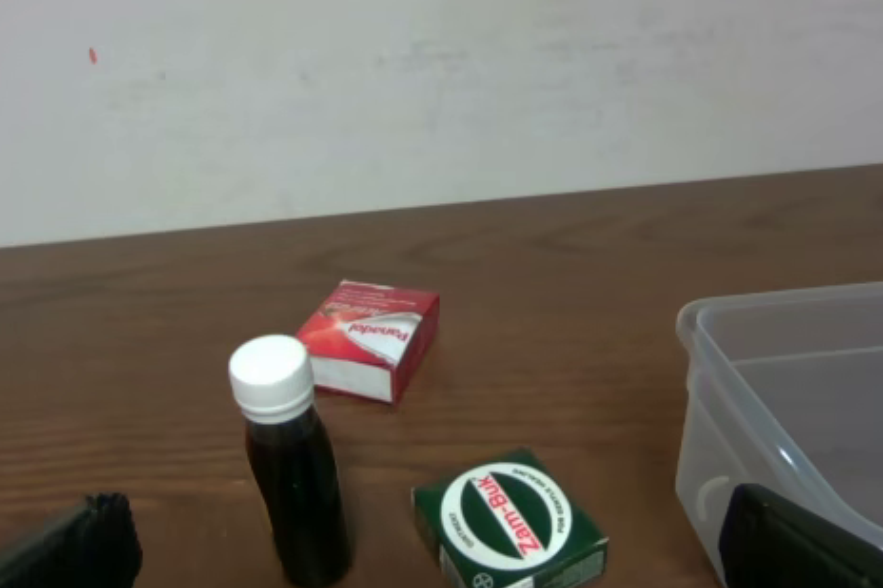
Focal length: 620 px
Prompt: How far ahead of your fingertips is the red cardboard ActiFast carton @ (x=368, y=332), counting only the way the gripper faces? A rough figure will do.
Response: The red cardboard ActiFast carton @ (x=368, y=332) is 26 cm ahead.

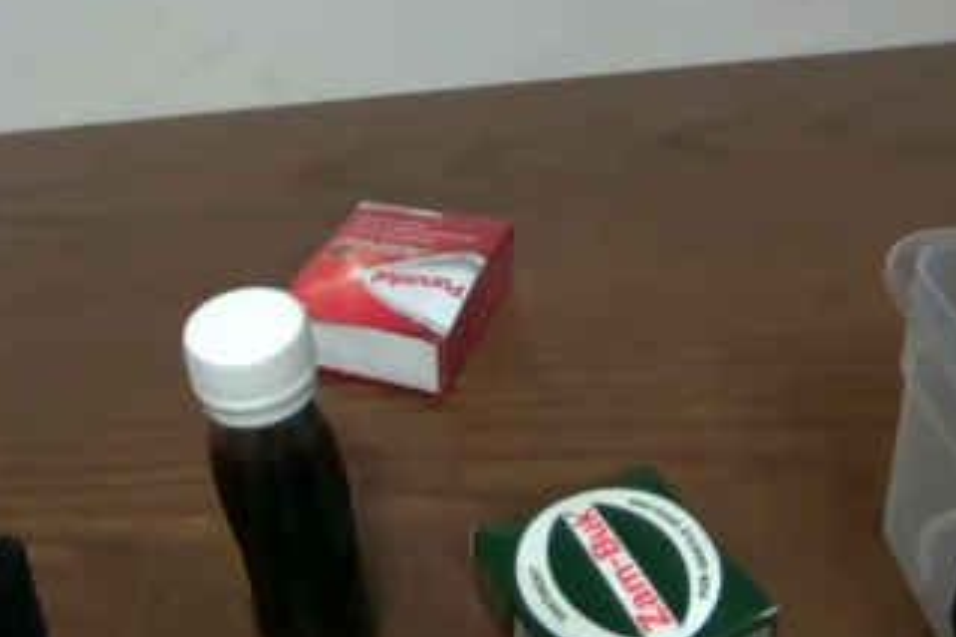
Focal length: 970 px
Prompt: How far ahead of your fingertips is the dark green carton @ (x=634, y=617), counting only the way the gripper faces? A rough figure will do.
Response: The dark green carton @ (x=634, y=617) is 11 cm ahead.

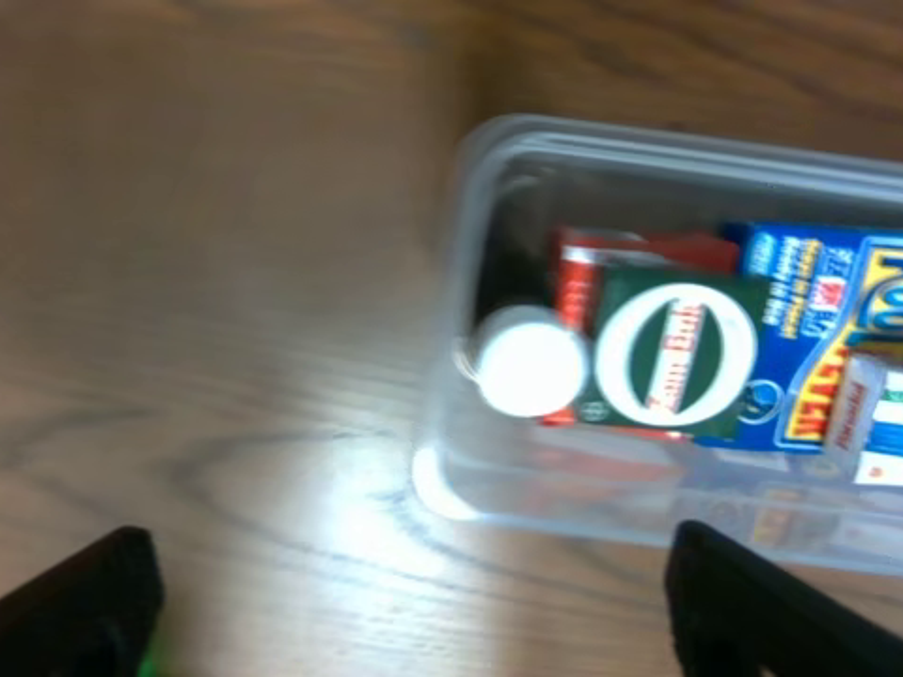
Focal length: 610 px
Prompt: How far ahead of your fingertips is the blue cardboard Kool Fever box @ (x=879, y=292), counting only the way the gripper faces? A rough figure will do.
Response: The blue cardboard Kool Fever box @ (x=879, y=292) is 16 cm ahead.

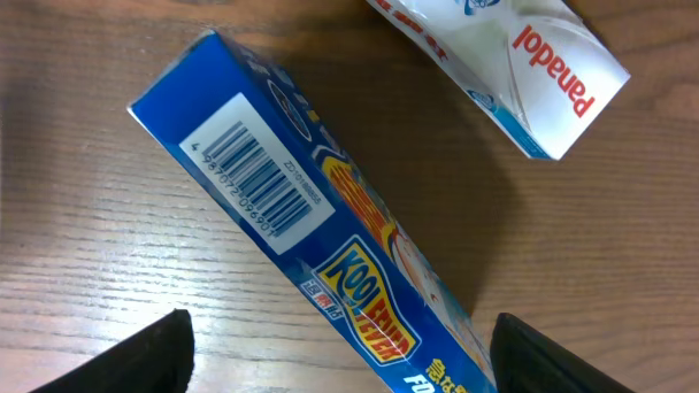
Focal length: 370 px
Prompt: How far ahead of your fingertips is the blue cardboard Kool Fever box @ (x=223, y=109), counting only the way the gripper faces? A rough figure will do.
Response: The blue cardboard Kool Fever box @ (x=223, y=109) is 1 cm ahead.

